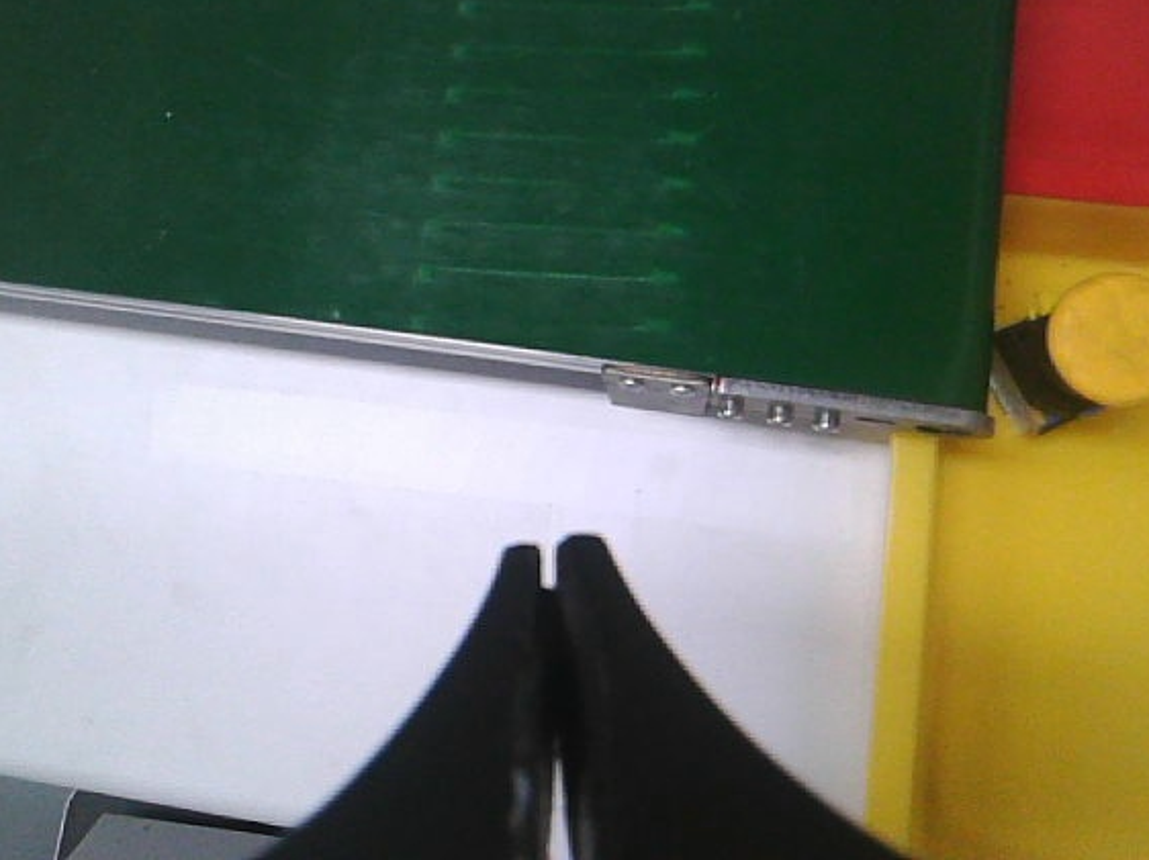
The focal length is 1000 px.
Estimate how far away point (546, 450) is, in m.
0.369
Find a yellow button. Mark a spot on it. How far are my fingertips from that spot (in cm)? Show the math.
Where the fingertips would meet: at (571, 622), depth: about 11.7 cm
Yellow button: at (1117, 329), depth: about 28.0 cm
Ahead = object depth - fingertip depth = 28.0 - 11.7 = 16.3 cm
Right of the fingertips: about 15.5 cm
Down from the fingertips: about -3.6 cm
Straight-line distance = sqrt(ahead^2 + right^2 + down^2) = sqrt(16.3^2 + 15.5^2 + (-3.6)^2) = 22.8 cm
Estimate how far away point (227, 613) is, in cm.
36.8
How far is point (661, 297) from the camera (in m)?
0.303
